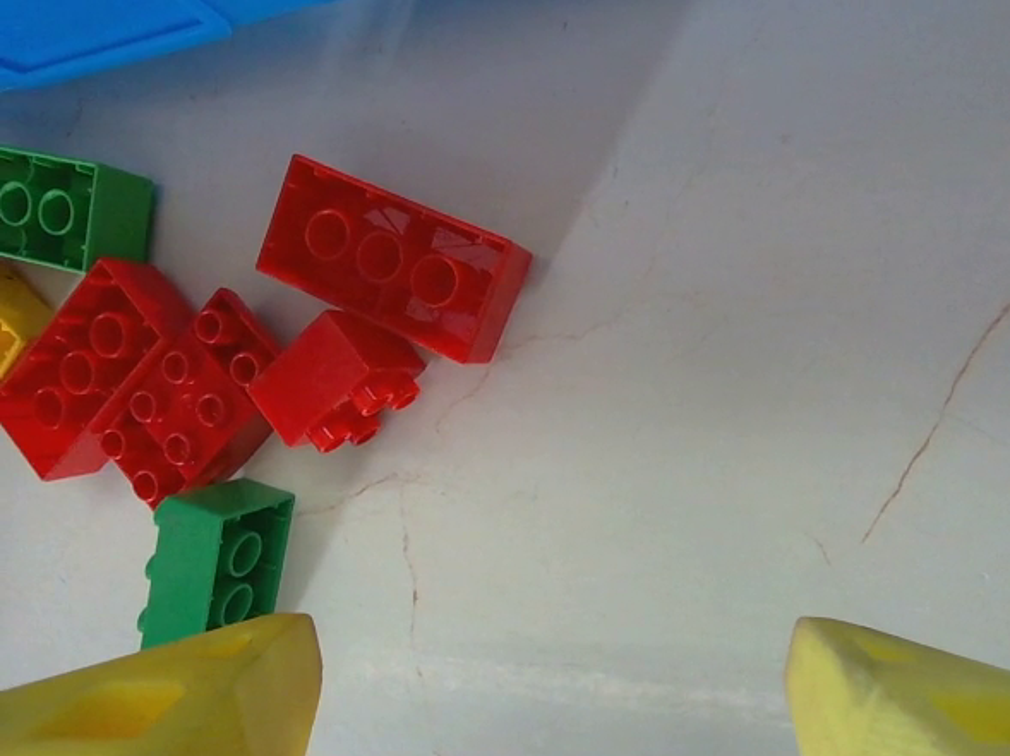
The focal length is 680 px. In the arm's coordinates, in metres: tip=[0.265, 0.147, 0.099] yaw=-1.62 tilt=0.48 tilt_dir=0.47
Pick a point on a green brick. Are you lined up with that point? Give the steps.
Green brick: pixel (220, 554)
Where the gripper would land: (635, 520)
Gap right in the image ≈ -0.111 m
Gap up in the image ≈ -0.011 m
Image right, in the arm's axes = (cos(yaw), sin(yaw)) = (cos(-1.62), sin(-1.62)) = (-0.049, -0.999)
Image up, in the arm's axes = (-sin(yaw), cos(yaw)) = (0.999, -0.049)
Move = gap right · image right + gap up · image up = -0.111 · (-0.049, -0.999) + (-0.011) · (0.999, -0.049) = (-0.006, 0.111) m
New position = tip + move = (0.265, 0.147) + (-0.006, 0.111) = (0.259, 0.258) m
Length of the move = √((-0.006)² + 0.111²) = 0.111 m
Lined up (within 0.02 m)? 0.111 ≥ 0.02, so no
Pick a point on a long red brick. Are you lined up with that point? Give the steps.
Long red brick: pixel (395, 254)
Where the gripper would land: (635, 520)
Gap right in the image ≈ -0.058 m
Gap up in the image ≈ 0.067 m
Image right, in the arm's axes = (cos(yaw), sin(yaw)) = (cos(-1.62), sin(-1.62)) = (-0.049, -0.999)
Image up, in the arm's axes = (-sin(yaw), cos(yaw)) = (0.999, -0.049)
Move = gap right · image right + gap up · image up = -0.058 · (-0.049, -0.999) + 0.067 · (0.999, -0.049) = (0.070, 0.055) m
New position = tip + move = (0.265, 0.147) + (0.070, 0.055) = (0.335, 0.202) m
Length of the move = √(0.070² + 0.055²) = 0.089 m
Lined up (within 0.02 m)? 0.089 ≥ 0.02, so no
